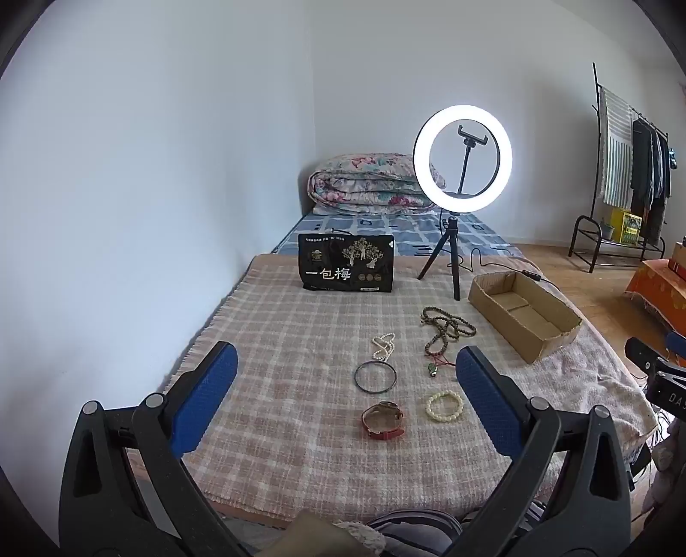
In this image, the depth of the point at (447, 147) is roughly 165.5 cm.
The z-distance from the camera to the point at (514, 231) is 185.4 cm.
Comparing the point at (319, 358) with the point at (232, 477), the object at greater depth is the point at (319, 358).
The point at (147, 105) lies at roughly 29.5 cm from the camera.
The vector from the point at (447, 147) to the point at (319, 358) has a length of 177.3 cm.
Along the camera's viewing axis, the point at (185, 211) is 46.8 cm out.
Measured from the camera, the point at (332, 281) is 66.5 cm away.
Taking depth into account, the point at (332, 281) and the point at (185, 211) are 39.0 cm apart.
